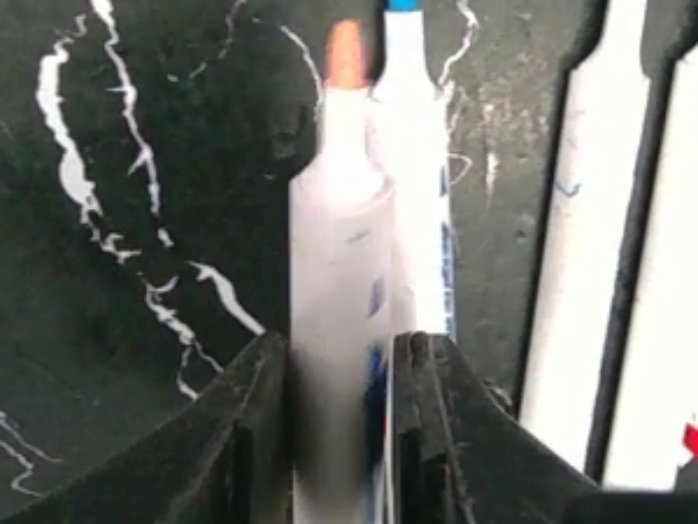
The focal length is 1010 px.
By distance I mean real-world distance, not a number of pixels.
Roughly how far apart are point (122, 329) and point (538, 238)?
7.2 cm

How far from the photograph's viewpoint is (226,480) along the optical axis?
0.12 meters

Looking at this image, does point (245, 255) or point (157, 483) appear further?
point (245, 255)

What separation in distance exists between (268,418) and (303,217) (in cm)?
3.0

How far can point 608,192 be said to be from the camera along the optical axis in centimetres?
16.3

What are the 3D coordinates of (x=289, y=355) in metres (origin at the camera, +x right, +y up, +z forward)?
(-0.009, -0.014, 0.150)

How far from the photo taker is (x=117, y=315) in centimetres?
16.8

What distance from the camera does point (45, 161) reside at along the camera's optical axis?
0.512ft

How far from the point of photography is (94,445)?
0.580ft

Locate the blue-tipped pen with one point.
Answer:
[417, 182]

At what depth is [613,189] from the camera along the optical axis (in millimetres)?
164

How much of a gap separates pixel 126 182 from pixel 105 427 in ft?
0.15

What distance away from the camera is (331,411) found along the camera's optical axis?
14.6 cm

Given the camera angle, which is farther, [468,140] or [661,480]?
[661,480]

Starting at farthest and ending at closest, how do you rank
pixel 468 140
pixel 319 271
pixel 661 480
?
pixel 661 480
pixel 468 140
pixel 319 271

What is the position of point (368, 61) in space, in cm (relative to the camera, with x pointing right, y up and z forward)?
(0.3, 3.1, 15.6)

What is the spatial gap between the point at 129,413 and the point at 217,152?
1.93 inches

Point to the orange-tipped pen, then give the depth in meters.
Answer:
[340, 206], 0.138 meters

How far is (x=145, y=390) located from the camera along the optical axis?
174 mm
